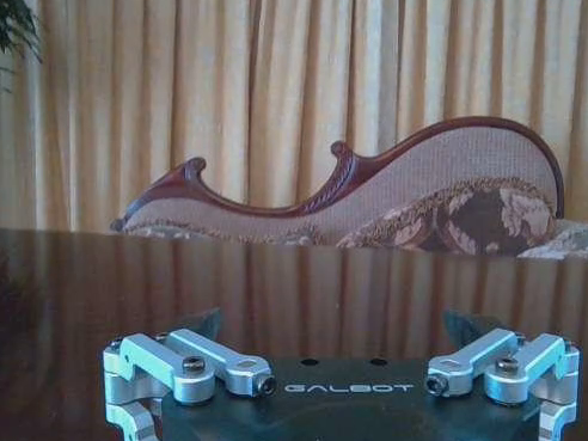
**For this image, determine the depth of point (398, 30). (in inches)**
85.8 in

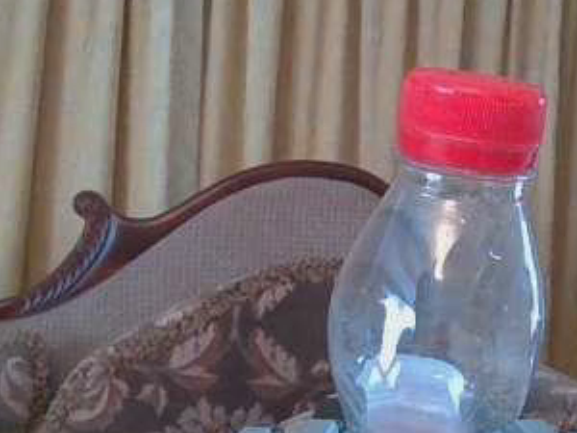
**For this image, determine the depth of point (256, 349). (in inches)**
59.2 in

